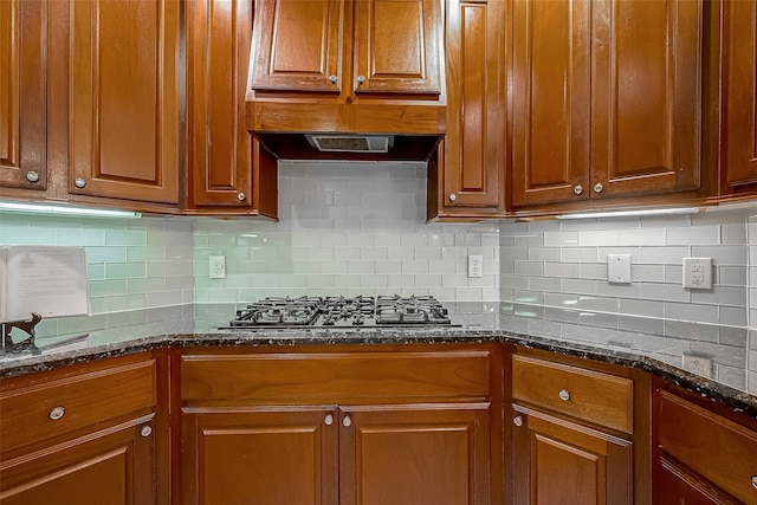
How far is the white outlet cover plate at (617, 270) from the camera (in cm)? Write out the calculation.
Edges: (619, 254), (619, 283)
Real size ≈ 12.2 cm
Size in the image = 283 − 254 = 29 px
Focal length ≈ 400 px
Depth = focal length × real size ÷ size in the image = 400 × 12.2 ÷ 29 = 168.3 cm
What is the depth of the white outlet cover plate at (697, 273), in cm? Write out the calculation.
Edges: (697, 257), (697, 289)
Real size ≈ 11.5 cm
Size in the image = 289 − 257 = 32 px
Depth = focal length × real size ÷ size in the image = 400 × 11.5 ÷ 32 = 143.8 cm
